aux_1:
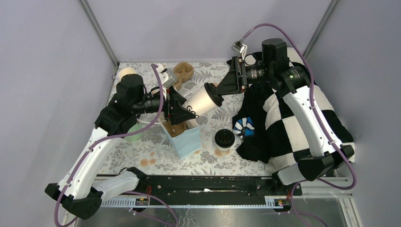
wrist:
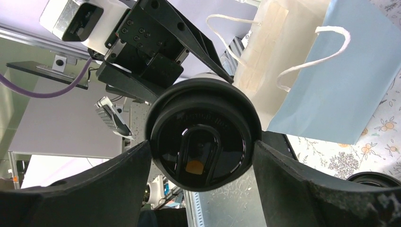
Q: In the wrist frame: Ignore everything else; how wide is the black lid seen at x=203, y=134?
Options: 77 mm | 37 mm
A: 77 mm
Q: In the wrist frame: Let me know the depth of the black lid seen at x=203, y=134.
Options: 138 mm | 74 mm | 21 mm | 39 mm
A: 138 mm
